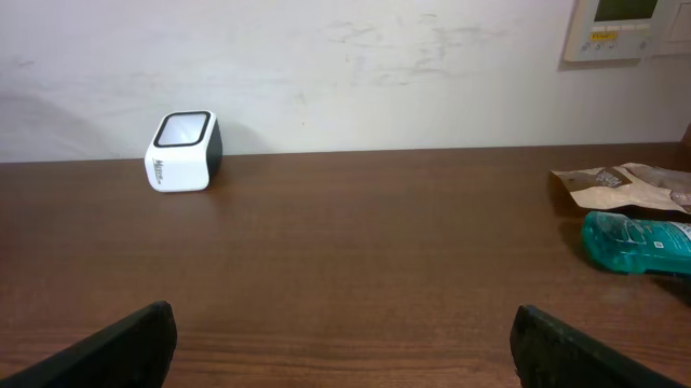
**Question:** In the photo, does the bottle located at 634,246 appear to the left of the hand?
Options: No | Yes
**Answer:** No

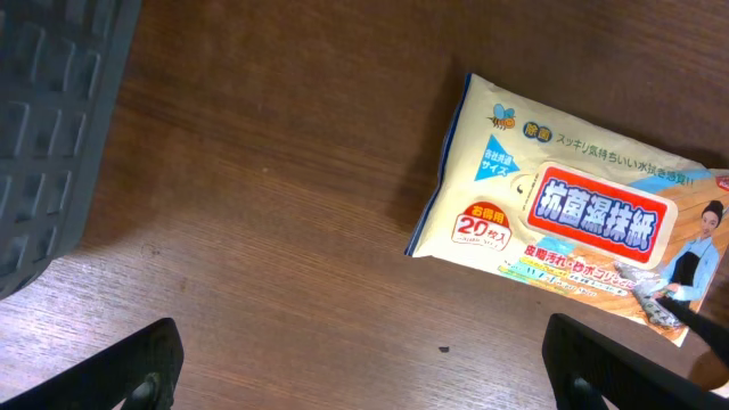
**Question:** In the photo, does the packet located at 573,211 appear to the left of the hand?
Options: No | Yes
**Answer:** No

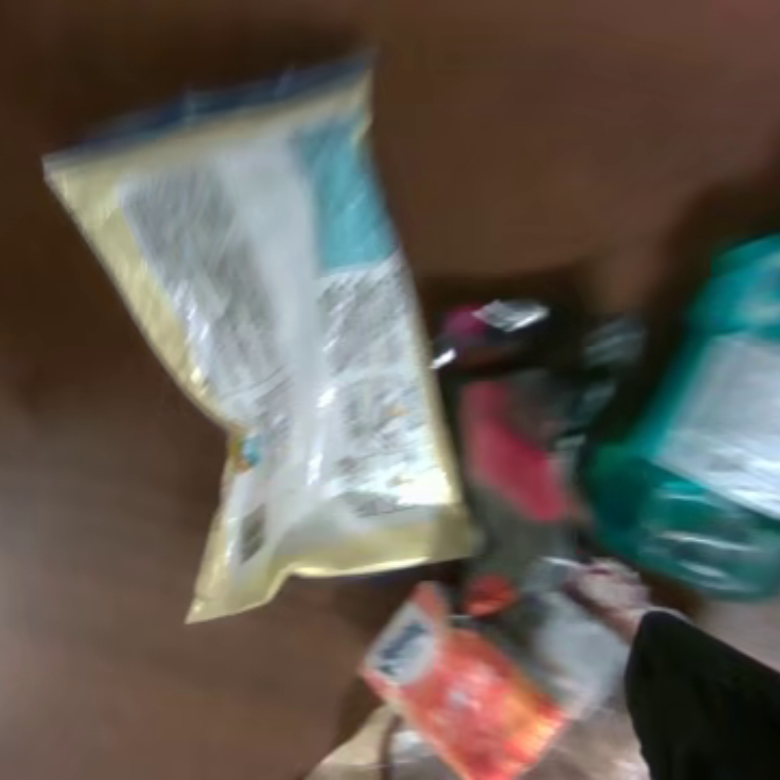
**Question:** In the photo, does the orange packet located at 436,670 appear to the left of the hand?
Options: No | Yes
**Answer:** No

